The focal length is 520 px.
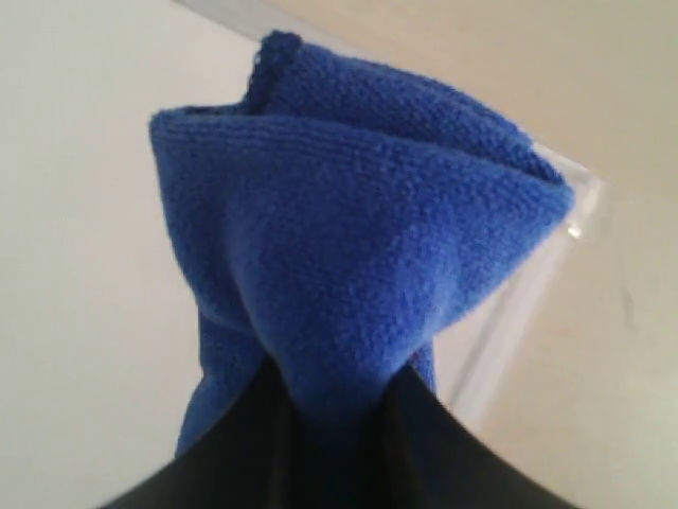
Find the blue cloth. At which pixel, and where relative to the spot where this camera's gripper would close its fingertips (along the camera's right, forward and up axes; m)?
(349, 245), offset (0.000, -0.029, 0.032)

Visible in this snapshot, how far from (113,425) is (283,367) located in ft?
0.512

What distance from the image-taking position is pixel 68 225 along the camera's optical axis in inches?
7.99

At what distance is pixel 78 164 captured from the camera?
20.1 cm

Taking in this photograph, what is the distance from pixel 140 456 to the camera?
0.219m

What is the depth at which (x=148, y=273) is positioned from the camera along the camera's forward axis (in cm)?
21.0

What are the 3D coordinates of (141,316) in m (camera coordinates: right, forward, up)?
(-0.079, 0.212, -0.034)

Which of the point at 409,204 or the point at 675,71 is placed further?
the point at 675,71

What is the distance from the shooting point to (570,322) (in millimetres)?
244

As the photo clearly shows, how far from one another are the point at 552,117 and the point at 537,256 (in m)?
0.061

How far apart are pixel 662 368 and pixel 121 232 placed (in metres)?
0.257

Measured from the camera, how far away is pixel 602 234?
0.793ft

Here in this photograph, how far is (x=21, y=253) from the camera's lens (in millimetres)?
202

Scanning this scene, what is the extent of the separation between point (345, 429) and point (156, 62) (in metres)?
0.163

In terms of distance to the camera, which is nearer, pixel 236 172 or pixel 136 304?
pixel 236 172

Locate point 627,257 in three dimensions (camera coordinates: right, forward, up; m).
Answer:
(0.135, 0.246, -0.011)

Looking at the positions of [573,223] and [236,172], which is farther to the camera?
[573,223]

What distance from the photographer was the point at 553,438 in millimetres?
248
